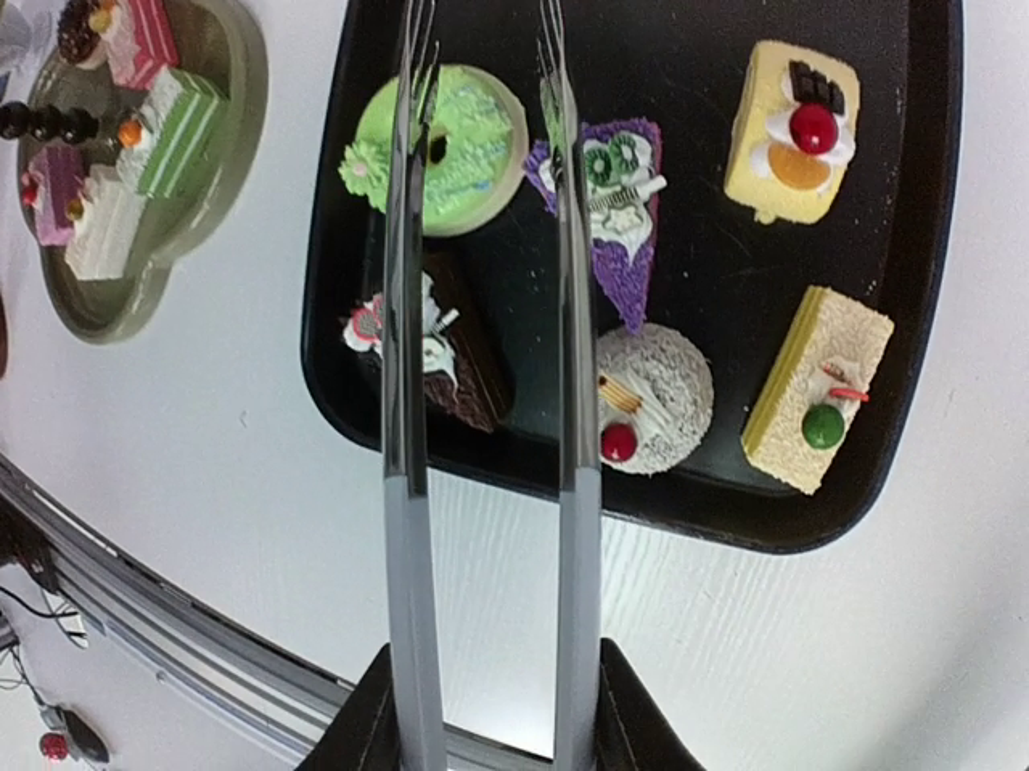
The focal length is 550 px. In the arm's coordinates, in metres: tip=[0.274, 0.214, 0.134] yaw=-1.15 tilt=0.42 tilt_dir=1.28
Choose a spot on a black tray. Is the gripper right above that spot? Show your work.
Black tray: pixel (848, 513)
Spot straight below the gripper: (499, 667)
Error right in the image ≈ 0.095 m
Error up in the image ≈ -0.012 m (measured in the arm's xy plane; from this camera angle, the point appears above the landing spot)
Image right, in the arm's axes = (cos(yaw), sin(yaw)) = (cos(-1.15), sin(-1.15)) = (0.408, -0.913)
Image up, in the arm's axes = (-sin(yaw), cos(yaw)) = (0.913, 0.408)
Move = error right × image right + error up × image up = 0.095 × (0.408, -0.913) + (-0.012) × (0.913, 0.408) = (0.028, -0.092) m
New position = tip + move = (0.274, 0.214) + (0.028, -0.092) = (0.302, 0.122) m
Distance to move = √(0.028² + (-0.092)²) = 0.096 m
Lined up (within 0.02 m)? 0.096 ≥ 0.02, so no
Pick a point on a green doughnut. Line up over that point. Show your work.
Green doughnut: pixel (457, 138)
Spot straight below the gripper: (499, 667)
Error right in the image ≈ -0.048 m
Error up in the image ≈ 0.120 m
Image right, in the arm's axes = (cos(yaw), sin(yaw)) = (cos(-1.15), sin(-1.15)) = (0.408, -0.913)
Image up, in the arm's axes = (-sin(yaw), cos(yaw)) = (0.913, 0.408)
Move = error right × image right + error up × image up = -0.048 × (0.408, -0.913) + 0.120 × (0.913, 0.408) = (0.090, 0.093) m
New position = tip + move = (0.274, 0.214) + (0.090, 0.093) = (0.364, 0.307) m
Distance to move = √(0.090² + 0.093²) = 0.129 m
Lined up before moving (within 0.02 m)? 0.129 ≥ 0.02, so no
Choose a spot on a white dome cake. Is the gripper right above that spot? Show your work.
White dome cake: pixel (651, 394)
Spot straight below the gripper: (499, 667)
Error right in the image ≈ 0.018 m
Error up in the image ≈ 0.031 m
Image right, in the arm's axes = (cos(yaw), sin(yaw)) = (cos(-1.15), sin(-1.15)) = (0.408, -0.913)
Image up, in the arm's axes = (-sin(yaw), cos(yaw)) = (0.913, 0.408)
Move = error right × image right + error up × image up = 0.018 × (0.408, -0.913) + 0.031 × (0.913, 0.408) = (0.036, -0.004) m
New position = tip + move = (0.274, 0.214) + (0.036, -0.004) = (0.310, 0.210) m
Distance to move = √(0.036² + (-0.004)²) = 0.036 m
Lined up (within 0.02 m)? 0.036 ≥ 0.02, so no
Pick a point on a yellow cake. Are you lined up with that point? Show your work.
Yellow cake: pixel (795, 129)
Spot straight below the gripper: (499, 667)
Error right in the image ≈ 0.061 m
Error up in the image ≈ 0.112 m
Image right, in the arm's axes = (cos(yaw), sin(yaw)) = (cos(-1.15), sin(-1.15)) = (0.408, -0.913)
Image up, in the arm's axes = (-sin(yaw), cos(yaw)) = (0.913, 0.408)
Move = error right × image right + error up × image up = 0.061 × (0.408, -0.913) + 0.112 × (0.913, 0.408) = (0.127, -0.010) m
New position = tip + move = (0.274, 0.214) + (0.127, -0.010) = (0.401, 0.204) m
Distance to move = √(0.127² + (-0.010)²) = 0.127 m
Lined up (within 0.02 m)? 0.127 ≥ 0.02, so no
